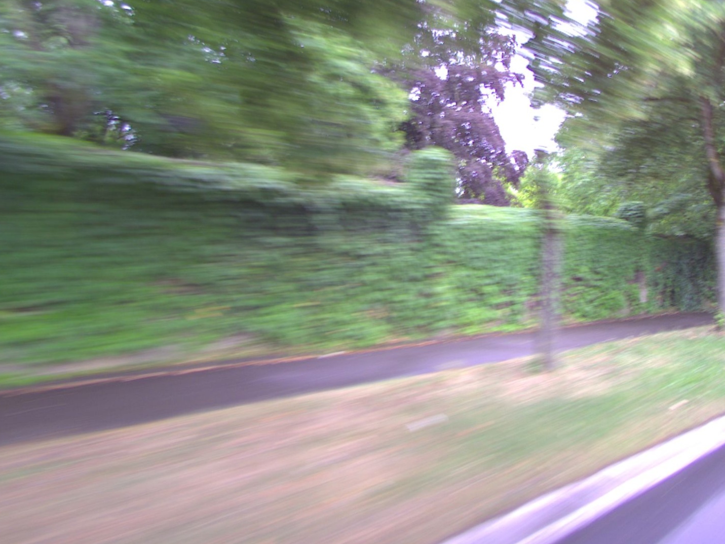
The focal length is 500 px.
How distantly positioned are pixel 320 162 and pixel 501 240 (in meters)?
5.89

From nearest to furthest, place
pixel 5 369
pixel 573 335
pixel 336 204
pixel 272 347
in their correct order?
pixel 5 369 < pixel 272 347 < pixel 336 204 < pixel 573 335

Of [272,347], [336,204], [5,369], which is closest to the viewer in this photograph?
[5,369]

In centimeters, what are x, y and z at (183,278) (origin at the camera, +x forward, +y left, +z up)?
(676, 232, -8)

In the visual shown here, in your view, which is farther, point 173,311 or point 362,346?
point 362,346

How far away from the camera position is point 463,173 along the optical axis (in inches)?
1360

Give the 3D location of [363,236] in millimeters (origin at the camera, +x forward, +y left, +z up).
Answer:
(8237, -19, 561)

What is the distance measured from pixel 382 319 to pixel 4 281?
516 centimetres

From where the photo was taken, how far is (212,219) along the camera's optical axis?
6.83 meters

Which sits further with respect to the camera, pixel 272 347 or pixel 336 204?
pixel 336 204

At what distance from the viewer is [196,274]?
6632 mm

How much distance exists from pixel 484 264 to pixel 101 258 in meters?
6.85

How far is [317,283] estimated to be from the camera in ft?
24.7

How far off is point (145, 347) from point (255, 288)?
155 centimetres

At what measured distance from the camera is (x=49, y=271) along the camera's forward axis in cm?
572

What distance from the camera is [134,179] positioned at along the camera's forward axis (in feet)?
20.3

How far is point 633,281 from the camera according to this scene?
14576mm

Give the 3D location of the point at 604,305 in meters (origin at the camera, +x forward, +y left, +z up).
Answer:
(13.27, -6.61, -0.88)

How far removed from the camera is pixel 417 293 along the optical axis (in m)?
9.09

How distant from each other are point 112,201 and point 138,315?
1.34 metres

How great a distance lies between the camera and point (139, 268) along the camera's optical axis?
627cm

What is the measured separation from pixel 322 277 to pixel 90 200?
122 inches

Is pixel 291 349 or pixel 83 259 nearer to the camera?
pixel 83 259
